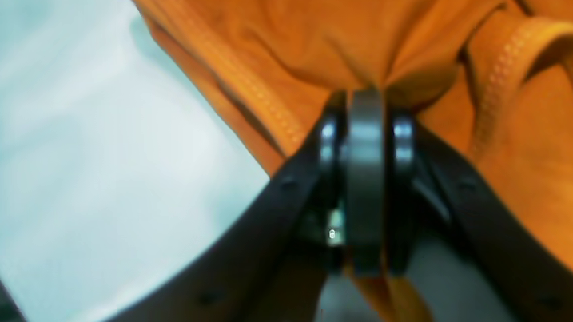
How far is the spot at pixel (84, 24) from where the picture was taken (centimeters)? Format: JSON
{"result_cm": 21.5}
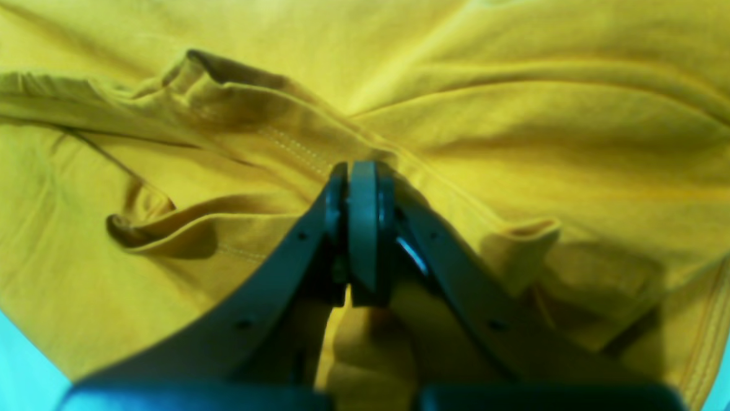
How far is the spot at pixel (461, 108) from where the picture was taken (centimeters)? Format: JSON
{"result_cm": 12.6}
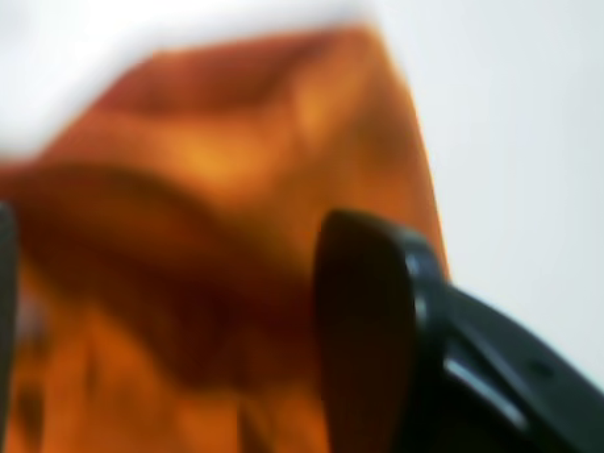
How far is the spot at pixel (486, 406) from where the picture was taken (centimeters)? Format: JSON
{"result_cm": 7.8}
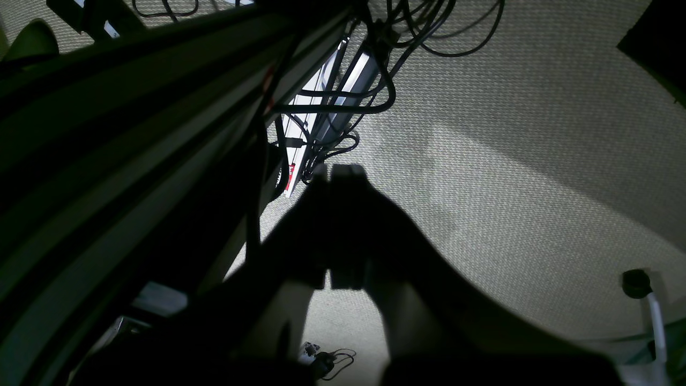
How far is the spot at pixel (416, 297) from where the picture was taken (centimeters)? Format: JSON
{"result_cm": 6.1}
